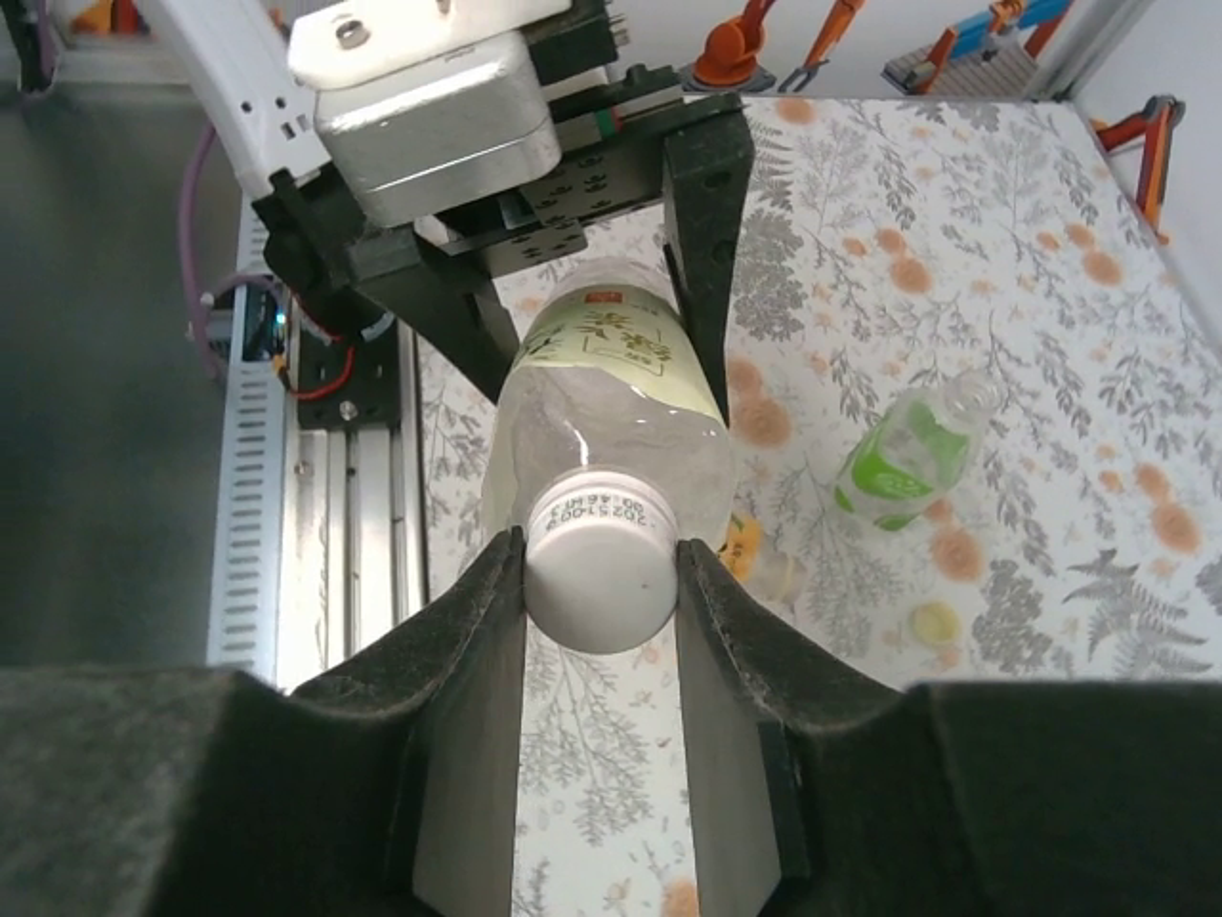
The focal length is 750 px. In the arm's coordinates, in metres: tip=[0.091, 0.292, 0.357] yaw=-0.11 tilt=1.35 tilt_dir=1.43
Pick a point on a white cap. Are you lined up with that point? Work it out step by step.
White cap: at (600, 530)
Where the gripper would land, going straight down: (605, 552)
Error right in the picture ~ -0.003 m
Error up in the picture ~ 0.000 m
Picture right, in the arm's axes = (cos(yaw), sin(yaw)) = (cos(-0.11), sin(-0.11)) = (0.994, -0.110)
Picture up, in the arm's axes = (-sin(yaw), cos(yaw)) = (0.110, 0.994)
Move = error right * picture right + error up * picture up = -0.003 * (0.994, -0.110) + 0.000 * (0.110, 0.994) = (-0.003, 0.000) m
Goal = tip + move = (0.091, 0.292) + (-0.003, 0.000) = (0.088, 0.292) m
Distance to move = sqrt((-0.003)**2 + 0.000**2) = 0.003 m
Lined up (within 0.02 m)? 0.003 < 0.02, so yes
